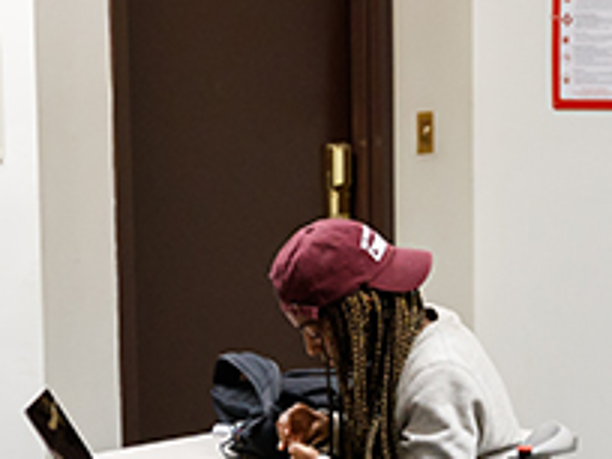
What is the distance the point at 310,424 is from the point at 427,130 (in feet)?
6.68

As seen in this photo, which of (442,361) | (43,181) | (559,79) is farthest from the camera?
(559,79)

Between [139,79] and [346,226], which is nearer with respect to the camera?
[346,226]

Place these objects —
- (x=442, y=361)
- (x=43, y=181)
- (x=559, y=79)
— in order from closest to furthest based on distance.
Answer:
(x=442, y=361)
(x=43, y=181)
(x=559, y=79)

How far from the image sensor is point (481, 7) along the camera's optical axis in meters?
5.51

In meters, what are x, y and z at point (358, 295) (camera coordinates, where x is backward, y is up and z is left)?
(-3.33, -0.11, -0.09)

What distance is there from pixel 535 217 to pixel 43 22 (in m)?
1.67

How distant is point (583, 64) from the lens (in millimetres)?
5339

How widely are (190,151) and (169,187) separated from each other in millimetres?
113

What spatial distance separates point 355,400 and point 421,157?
218 centimetres

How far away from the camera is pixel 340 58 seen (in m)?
5.33

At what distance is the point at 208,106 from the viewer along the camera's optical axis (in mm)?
5006

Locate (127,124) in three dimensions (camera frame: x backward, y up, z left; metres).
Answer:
(-4.74, 0.26, 0.44)

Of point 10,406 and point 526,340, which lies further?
point 526,340

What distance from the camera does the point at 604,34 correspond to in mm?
5289

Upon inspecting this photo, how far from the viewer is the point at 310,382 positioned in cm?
376

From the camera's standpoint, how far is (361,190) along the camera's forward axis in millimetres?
5337

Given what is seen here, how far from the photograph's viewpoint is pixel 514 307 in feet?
18.3

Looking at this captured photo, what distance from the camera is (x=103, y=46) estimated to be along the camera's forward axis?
4.66 m

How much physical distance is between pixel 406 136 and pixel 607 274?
68 cm

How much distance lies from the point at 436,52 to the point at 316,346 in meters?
2.16

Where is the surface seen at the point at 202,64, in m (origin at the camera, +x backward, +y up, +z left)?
(-4.98, 0.43, 0.27)
